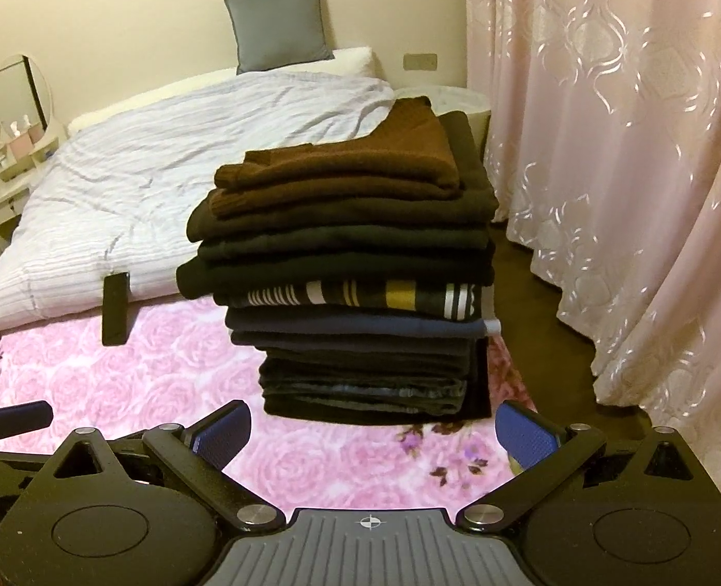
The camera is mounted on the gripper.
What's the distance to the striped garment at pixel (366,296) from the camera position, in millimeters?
430 millimeters

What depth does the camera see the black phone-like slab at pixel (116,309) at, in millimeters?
762 millimeters

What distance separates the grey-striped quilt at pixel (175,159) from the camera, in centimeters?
108.3 centimeters

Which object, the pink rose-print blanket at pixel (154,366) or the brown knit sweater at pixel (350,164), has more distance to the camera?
the pink rose-print blanket

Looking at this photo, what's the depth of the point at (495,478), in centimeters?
49.4 centimeters

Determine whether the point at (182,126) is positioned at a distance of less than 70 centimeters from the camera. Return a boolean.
false

